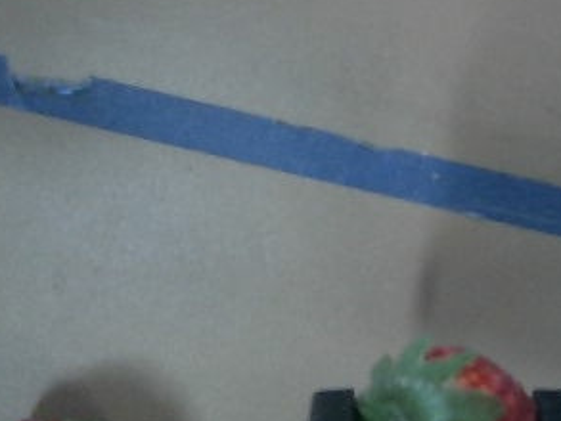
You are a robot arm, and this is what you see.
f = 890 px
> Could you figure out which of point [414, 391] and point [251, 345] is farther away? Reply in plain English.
The more distant is point [251, 345].
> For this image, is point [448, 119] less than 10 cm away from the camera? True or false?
False
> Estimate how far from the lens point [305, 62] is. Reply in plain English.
16.2 cm, roughly.
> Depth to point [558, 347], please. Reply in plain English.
It's roughly 17.4 cm from the lens.
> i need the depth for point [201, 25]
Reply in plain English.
Roughly 16.3 cm from the viewpoint.
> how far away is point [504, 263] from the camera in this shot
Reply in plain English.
The camera is 17.0 cm from point [504, 263].
